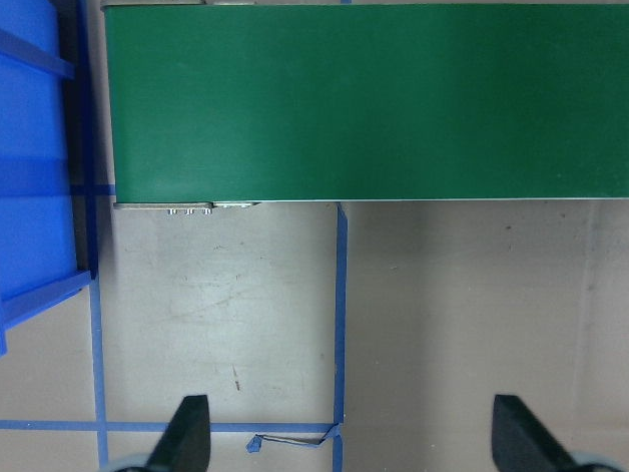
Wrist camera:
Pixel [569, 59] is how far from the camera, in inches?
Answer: 14.3 in.
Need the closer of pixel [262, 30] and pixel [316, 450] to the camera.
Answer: Pixel [262, 30].
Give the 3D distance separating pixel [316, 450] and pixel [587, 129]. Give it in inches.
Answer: 15.3 in.
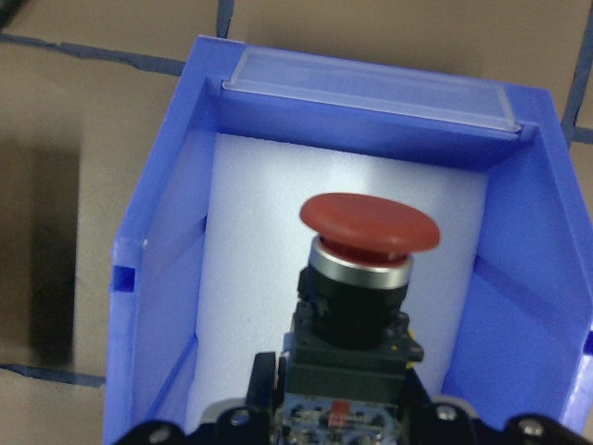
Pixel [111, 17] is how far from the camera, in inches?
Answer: 11.1 in.
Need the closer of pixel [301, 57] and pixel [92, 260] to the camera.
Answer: Pixel [301, 57].
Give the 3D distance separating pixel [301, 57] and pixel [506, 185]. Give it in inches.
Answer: 5.4 in.
